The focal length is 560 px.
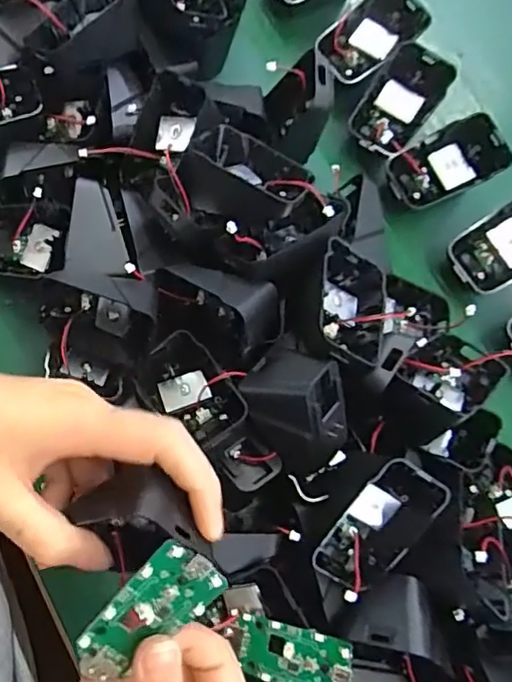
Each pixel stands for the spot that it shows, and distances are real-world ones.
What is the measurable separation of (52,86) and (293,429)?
26.7 centimetres

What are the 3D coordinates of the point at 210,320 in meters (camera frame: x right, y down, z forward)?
(-0.032, -0.009, 0.331)

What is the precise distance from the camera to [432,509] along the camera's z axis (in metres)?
0.309

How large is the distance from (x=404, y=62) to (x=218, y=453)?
0.988 feet

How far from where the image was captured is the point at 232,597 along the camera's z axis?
1.026 feet

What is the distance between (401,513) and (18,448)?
0.676 feet

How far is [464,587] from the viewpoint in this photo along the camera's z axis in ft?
1.009

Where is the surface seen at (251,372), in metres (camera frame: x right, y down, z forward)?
(-0.008, 0.020, 0.313)

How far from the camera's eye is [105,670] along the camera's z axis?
0.644 feet

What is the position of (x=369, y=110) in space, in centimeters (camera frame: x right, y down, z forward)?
(6.6, -15.6, 44.0)

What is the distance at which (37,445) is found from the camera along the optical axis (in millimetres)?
200

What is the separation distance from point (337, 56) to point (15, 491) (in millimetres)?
388

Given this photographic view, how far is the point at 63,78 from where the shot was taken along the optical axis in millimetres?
355

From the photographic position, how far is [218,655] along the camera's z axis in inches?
8.90

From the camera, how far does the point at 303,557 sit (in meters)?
0.323

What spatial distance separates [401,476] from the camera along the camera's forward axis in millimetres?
299
